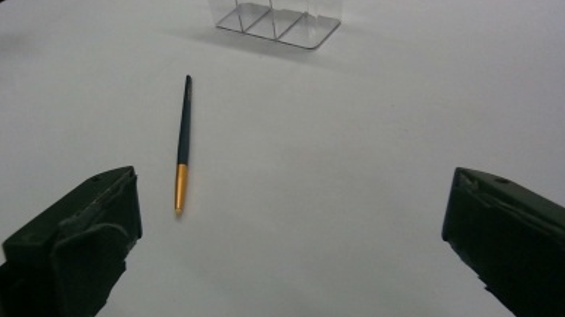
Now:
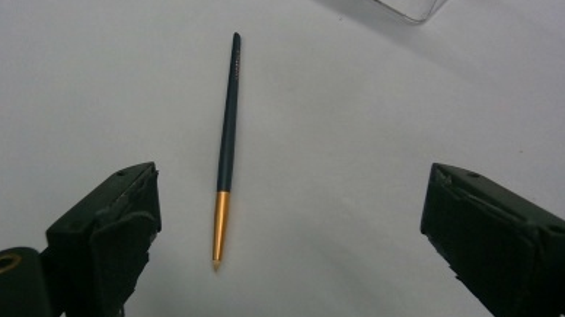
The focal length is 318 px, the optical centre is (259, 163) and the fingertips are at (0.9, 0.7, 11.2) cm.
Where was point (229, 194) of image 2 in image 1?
[186, 166]
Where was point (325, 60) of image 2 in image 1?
[252, 80]
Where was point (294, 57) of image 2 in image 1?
[230, 82]
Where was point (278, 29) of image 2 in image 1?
[218, 69]
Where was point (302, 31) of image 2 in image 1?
[234, 67]
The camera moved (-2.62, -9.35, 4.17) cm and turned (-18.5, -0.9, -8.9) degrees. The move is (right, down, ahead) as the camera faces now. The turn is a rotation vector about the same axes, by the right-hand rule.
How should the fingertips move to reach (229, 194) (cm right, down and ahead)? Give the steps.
Match in image 1: (186, 166)
Lens distortion: small
Corrected for the turn = (186, 166) rotated by (18.5, 0.9, 8.9) degrees = (196, 49)
Shift in y = 49 - 194 = -145 px
Pixels from centre = 49 - 163 = -114 px
Depth = (focal length * move down - pixels from centre * move ahead) / shift = (318 * (-9.35) - (-114) * 4.17) / (-145) = (-2973.3 - (-475.38)) / (-145) = -2497.92 / (-145) = 17.2 cm
Right of the camera = (x - centre x) * depth / focal length = (229 - 259) * 17.2 / 318 = -1.6 cm
Down from the camera = (y - centre y) * depth / focal length = (194 - 163) * 17.2 / 318 = 1.7 cm
From the fingertips = (right, down, depth) - fingertips = (-1.6, 1.7, 17.2) - (0.9, 0.7, 11.2) = (-2.5, 1.0, 6.0) cm
Between the fingers? no
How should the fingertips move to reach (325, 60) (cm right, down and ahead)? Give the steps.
Match in image 1: (252, 80)
Lens distortion: small
Corrected for the turn = (252, 80) rotated by (18.5, 0.9, 8.9) degrees = (280, -44)
Shift in y = -44 - 60 = -104 px
Pixels from centre = -44 - 163 = -207 px
Depth = (focal length * move down - pixels from centre * move ahead) / shift = (318 * (-9.35) - (-207) * 4.17) / (-104) = (-2973.3 - (-863.19)) / (-104) = -2110.11 / (-104) = 20.3 cm
Right of the camera = (x - centre x) * depth / focal length = (325 - 259) * 20.3 / 318 = 4.2 cm
Down from the camera = (y - centre y) * depth / focal length = (60 - 163) * 20.3 / 318 = -6.6 cm
From the fingertips = (right, down, depth) - fingertips = (4.2, -6.6, 20.3) - (0.9, 0.7, 11.2) = (3.3, -7.3, 9.1) cm
Between the fingers? no
